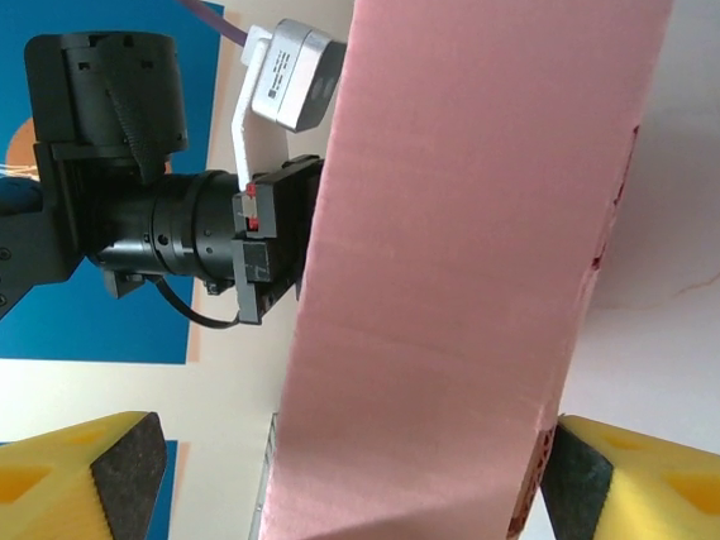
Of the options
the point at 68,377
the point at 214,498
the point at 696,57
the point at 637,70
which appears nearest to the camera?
the point at 637,70

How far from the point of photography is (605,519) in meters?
0.07

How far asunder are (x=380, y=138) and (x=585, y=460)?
2.33 inches

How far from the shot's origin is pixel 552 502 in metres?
0.09

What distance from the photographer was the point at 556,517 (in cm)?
9.0

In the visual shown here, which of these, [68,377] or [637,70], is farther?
[68,377]

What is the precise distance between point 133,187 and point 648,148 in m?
0.23

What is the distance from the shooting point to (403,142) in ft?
0.22

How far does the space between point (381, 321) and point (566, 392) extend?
5.71 inches

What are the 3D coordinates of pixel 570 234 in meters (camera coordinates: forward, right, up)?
(0.067, 0.028, 0.005)

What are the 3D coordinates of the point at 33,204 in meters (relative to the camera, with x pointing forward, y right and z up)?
(0.233, -0.158, 0.032)

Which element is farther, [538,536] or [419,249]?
[538,536]

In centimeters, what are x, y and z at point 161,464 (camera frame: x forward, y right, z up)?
(9.5, -3.8, -3.7)

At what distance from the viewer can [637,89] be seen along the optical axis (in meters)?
0.06

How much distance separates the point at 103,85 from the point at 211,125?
291 mm

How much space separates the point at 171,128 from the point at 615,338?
22.1 cm

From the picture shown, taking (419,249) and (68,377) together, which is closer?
(419,249)

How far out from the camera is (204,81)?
49.0cm

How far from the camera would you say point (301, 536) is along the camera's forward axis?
0.266ft

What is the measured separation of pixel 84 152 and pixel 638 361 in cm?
25.0

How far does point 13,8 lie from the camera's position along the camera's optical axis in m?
0.42

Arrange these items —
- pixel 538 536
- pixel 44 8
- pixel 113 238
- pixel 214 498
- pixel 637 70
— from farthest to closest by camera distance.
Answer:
pixel 214 498 > pixel 44 8 > pixel 113 238 > pixel 538 536 > pixel 637 70

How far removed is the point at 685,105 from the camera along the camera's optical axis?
0.15 m
